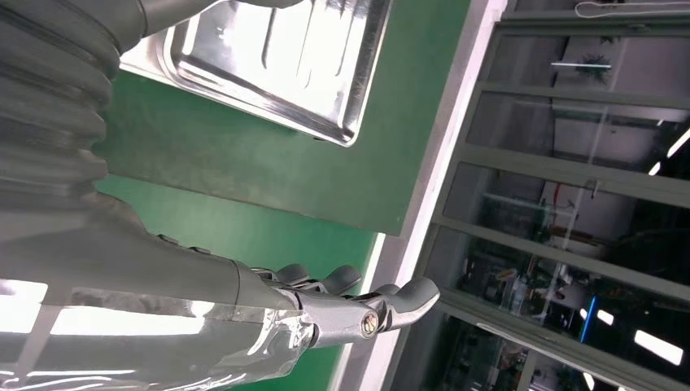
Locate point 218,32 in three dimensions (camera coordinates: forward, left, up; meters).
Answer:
(0.245, 0.088, 0.117)

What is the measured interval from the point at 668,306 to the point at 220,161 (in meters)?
2.568

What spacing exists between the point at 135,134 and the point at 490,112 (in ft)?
8.777

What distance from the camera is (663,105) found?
2125 millimetres

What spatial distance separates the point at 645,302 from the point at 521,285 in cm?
63.9

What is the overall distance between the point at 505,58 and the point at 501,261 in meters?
1.495

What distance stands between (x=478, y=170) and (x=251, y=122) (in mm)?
2416

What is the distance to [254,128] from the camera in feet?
1.291

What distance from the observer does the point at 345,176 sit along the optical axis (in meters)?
0.557

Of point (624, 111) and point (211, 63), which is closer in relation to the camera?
point (211, 63)

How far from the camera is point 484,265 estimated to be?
2410 millimetres

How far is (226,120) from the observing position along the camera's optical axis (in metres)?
0.363

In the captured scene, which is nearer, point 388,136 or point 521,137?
point 388,136

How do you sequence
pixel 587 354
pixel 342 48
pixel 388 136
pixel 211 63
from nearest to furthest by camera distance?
pixel 211 63 → pixel 342 48 → pixel 388 136 → pixel 587 354

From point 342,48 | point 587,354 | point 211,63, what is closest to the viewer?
point 211,63

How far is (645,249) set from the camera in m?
2.026

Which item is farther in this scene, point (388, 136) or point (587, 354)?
point (587, 354)

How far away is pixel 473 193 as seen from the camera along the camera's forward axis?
8.315ft

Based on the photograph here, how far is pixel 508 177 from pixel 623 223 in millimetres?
710

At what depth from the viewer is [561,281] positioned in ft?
7.191

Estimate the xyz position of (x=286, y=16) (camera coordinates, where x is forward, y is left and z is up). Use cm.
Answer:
(29.2, 4.8, 15.3)

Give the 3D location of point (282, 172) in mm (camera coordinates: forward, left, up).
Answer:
(444, 78, 35)

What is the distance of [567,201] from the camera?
2.259 meters
